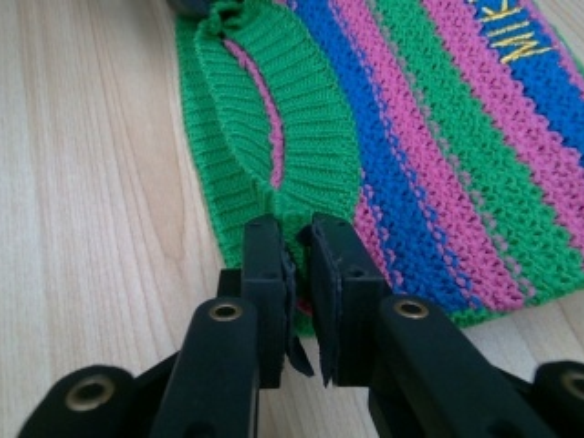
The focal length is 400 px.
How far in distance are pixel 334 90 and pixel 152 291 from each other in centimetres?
8.4

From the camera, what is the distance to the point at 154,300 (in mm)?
114

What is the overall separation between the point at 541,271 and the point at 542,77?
7.2cm

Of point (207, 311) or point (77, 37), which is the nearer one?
point (207, 311)

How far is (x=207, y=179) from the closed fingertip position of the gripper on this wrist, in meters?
0.031

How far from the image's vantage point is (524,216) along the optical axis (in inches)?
3.94

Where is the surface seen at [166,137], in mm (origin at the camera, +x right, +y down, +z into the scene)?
(-44, -29, 137)

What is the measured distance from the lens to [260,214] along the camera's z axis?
0.101 metres

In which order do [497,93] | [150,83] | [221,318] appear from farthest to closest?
[150,83], [497,93], [221,318]

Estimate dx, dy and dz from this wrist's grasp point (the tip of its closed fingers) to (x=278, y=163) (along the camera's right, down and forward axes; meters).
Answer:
(-0.004, -0.022, 0.001)

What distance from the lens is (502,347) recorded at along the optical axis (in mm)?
121

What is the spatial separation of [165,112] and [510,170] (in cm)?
11.1

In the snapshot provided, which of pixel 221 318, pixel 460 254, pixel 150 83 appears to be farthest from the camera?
pixel 150 83

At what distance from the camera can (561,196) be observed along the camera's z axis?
0.330 ft

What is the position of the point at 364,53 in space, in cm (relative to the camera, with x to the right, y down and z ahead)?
(2.4, -5.5, 13.3)

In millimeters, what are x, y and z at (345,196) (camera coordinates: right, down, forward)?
(14, -6, 107)

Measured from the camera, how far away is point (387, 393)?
0.227 ft

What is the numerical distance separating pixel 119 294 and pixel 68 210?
0.110 feet

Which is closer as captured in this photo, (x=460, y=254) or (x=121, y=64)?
(x=460, y=254)

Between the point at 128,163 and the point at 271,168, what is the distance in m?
0.053

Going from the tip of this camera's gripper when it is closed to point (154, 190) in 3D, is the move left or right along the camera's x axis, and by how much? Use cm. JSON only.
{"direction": "left", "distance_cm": 4.6}

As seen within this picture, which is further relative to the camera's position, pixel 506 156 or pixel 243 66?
pixel 243 66

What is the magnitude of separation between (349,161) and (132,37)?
107mm

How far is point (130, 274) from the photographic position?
0.116 meters

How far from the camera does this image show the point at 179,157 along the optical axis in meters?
0.132

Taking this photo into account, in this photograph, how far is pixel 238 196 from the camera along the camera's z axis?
10.6 cm

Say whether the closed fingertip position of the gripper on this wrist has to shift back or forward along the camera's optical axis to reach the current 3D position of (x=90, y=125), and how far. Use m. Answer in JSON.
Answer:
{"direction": "forward", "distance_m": 0.023}
